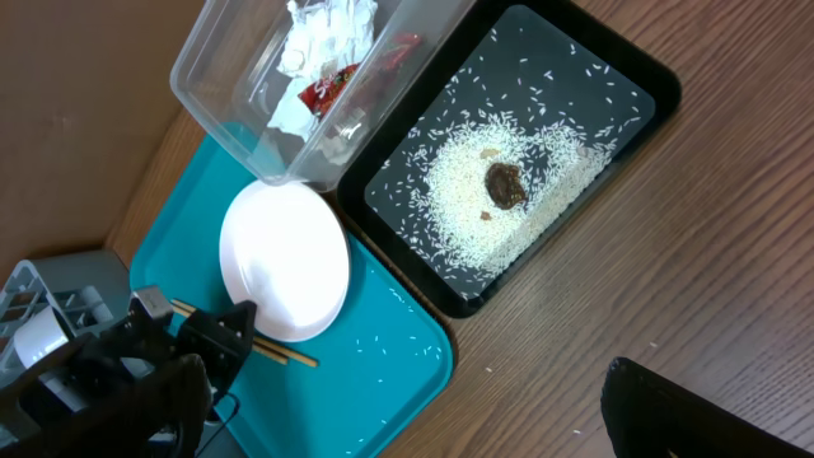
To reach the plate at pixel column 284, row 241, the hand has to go left.
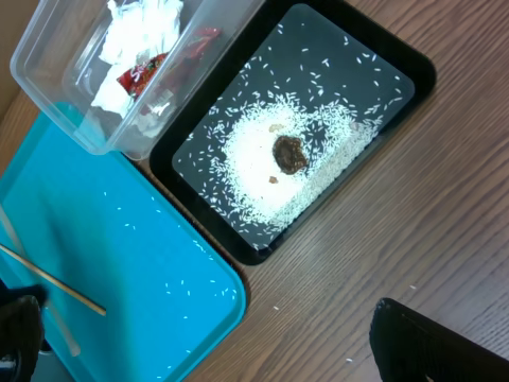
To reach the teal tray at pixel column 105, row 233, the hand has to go left.
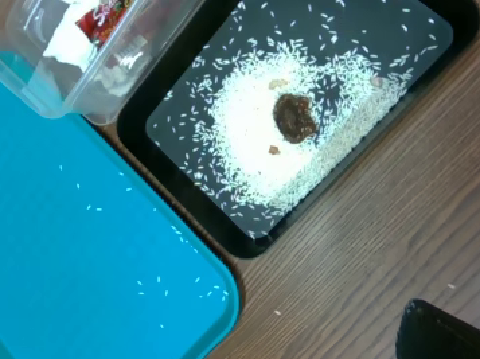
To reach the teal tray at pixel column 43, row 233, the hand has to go left.
